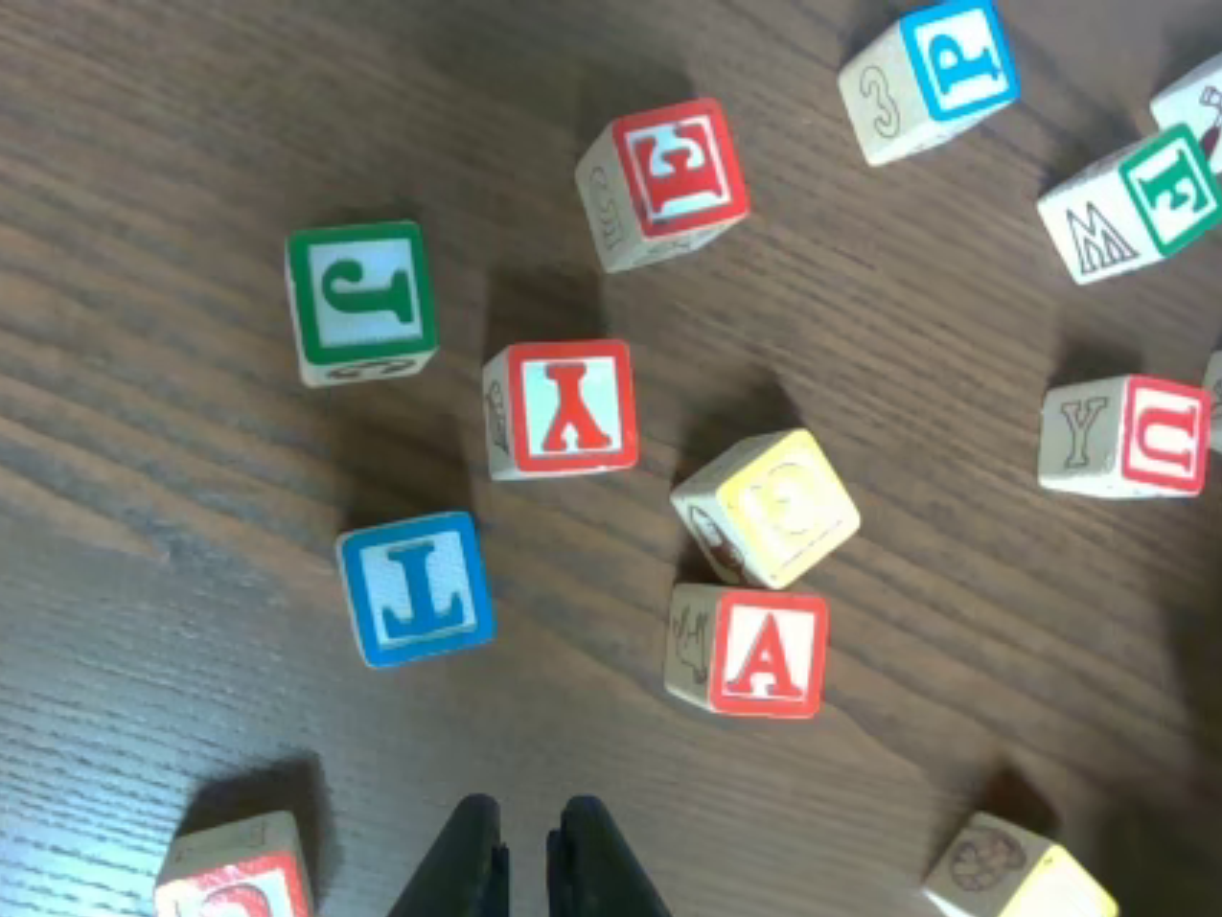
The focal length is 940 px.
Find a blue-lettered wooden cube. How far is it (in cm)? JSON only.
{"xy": [409, 561], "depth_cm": 20.8}
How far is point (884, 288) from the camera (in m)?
0.27
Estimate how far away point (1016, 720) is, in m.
0.28
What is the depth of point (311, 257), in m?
0.20
